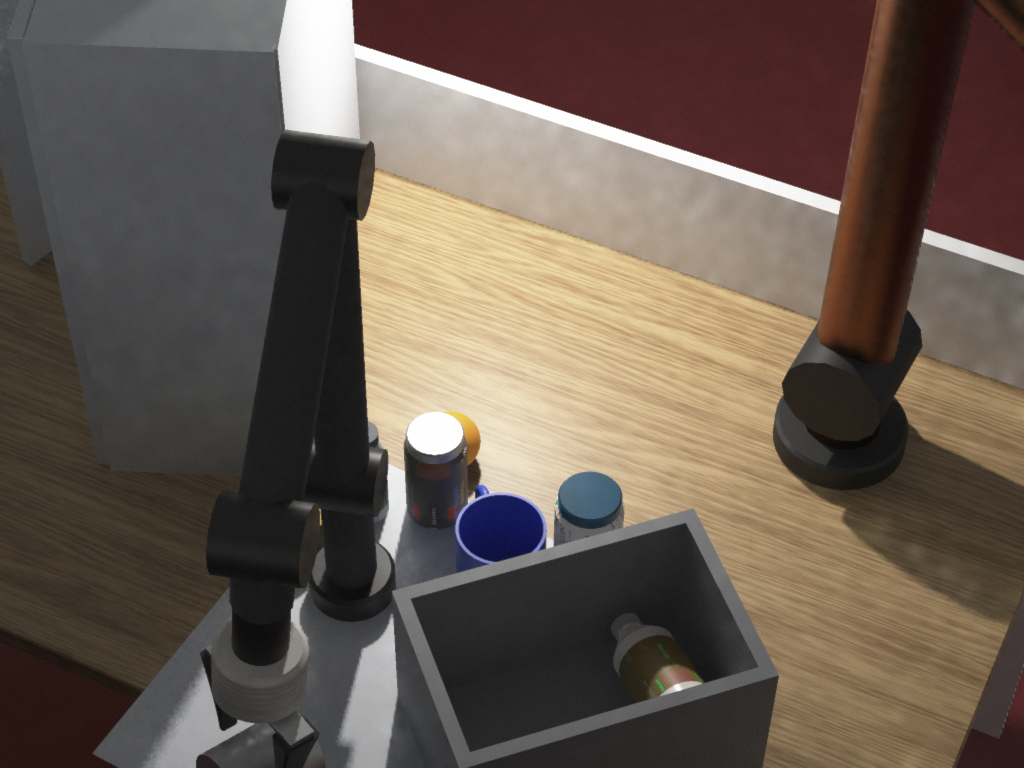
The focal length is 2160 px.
- Say which is nearer to the lens: pixel <797, 272> or pixel <1006, 183>.
- Pixel <797, 272>
- Which one's further back, pixel <734, 74> or the jar at <435, 470>?
- Pixel <734, 74>
- How far away from the viewer does pixel <278, 615> sit? Round it.
- 1.7 m
- camera to pixel <447, 422> distance pls
Round it.
- 2.2 m
- How far is pixel <483, 730> from me, looking through this camera? Round it.
- 2.1 m
